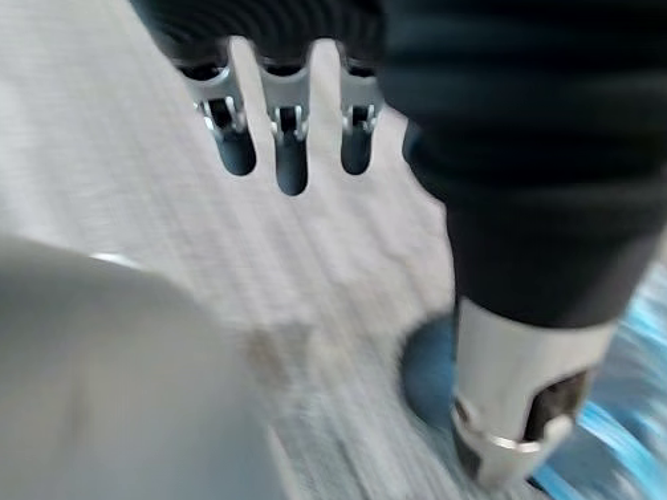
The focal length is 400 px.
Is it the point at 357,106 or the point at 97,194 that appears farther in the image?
the point at 97,194

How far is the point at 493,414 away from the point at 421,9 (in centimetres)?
6.6

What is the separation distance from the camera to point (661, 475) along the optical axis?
0.331 m

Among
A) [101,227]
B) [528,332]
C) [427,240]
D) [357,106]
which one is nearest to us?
[528,332]

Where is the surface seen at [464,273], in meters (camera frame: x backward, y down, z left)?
(-0.066, 0.004, -0.022)

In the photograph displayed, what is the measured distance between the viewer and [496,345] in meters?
0.067

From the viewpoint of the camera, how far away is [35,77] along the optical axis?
1.921ft

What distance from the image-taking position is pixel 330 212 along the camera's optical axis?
0.632 meters

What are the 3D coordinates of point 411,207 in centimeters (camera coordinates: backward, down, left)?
(-66.9, -7.0, -13.0)

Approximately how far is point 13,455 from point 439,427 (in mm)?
542

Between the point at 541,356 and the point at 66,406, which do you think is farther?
the point at 66,406

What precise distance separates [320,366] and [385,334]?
0.359 feet

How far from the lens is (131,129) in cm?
59.6

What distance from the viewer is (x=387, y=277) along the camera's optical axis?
627 mm

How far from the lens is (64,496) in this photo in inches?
6.21

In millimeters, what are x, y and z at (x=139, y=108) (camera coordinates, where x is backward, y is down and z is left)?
(-608, -212, 290)

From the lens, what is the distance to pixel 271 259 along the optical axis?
0.590m

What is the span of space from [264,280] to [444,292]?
28.7cm

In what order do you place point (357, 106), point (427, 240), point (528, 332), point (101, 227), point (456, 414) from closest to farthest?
1. point (528, 332)
2. point (456, 414)
3. point (357, 106)
4. point (101, 227)
5. point (427, 240)

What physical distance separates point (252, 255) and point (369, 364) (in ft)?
0.767

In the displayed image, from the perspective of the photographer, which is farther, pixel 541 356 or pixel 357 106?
pixel 357 106

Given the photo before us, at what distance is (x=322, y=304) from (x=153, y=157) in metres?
0.329

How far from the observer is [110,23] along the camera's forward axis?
0.637 metres
